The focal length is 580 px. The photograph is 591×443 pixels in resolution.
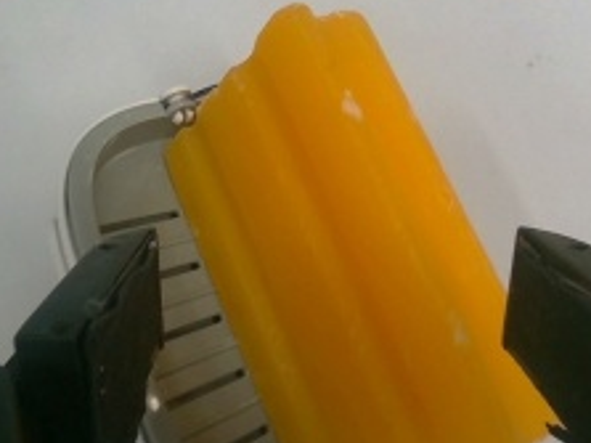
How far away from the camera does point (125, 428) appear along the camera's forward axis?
0.079 m

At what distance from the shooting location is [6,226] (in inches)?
7.87

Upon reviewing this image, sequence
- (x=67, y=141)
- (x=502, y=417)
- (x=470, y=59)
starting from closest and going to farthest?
1. (x=502, y=417)
2. (x=67, y=141)
3. (x=470, y=59)

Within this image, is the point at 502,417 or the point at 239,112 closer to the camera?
the point at 502,417

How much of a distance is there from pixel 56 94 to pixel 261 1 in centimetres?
8.6

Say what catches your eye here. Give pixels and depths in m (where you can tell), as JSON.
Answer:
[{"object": "orange ridged block", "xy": [348, 263], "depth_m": 0.142}, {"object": "small oval metal dish", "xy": [109, 184]}]

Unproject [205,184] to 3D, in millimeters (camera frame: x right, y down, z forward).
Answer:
(-26, -10, 163)

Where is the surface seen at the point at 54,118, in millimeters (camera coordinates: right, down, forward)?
(-89, -38, 211)

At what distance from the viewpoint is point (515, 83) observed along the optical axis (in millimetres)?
229

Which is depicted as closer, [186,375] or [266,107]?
[266,107]

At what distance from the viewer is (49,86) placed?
21.3 centimetres

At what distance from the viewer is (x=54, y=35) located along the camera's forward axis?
21.8 centimetres

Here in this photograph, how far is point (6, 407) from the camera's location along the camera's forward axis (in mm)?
61

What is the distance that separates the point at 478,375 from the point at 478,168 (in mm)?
114

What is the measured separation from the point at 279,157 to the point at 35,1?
0.451ft

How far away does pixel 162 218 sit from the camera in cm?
18.3

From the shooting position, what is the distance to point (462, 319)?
12.8 cm

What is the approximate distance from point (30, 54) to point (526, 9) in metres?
0.196
